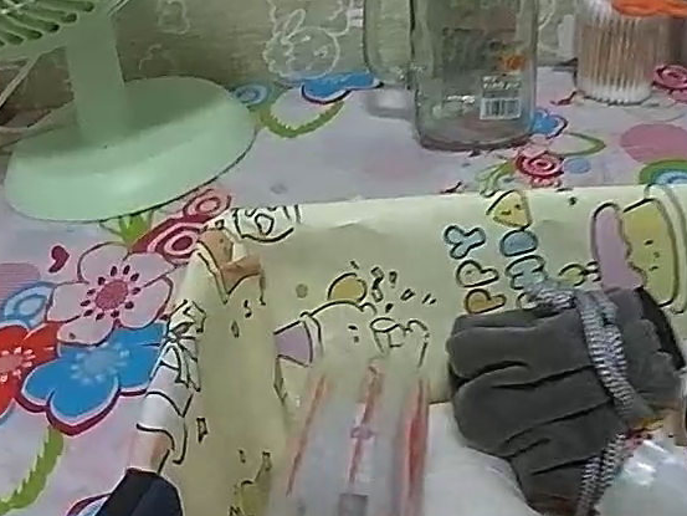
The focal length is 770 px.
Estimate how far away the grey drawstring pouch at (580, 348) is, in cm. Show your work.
Actual size ≈ 5.8 cm
Endpoints: (493, 457), (630, 287)
Apparent size = √((630 - 493)² + (457 - 287)²) = 218 px
Distance = focal length × actual size / apparent size = 770 × 5.8 / 218 = 20.5 cm
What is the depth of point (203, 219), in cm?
40.5
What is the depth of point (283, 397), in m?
0.245
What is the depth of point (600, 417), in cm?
19.7
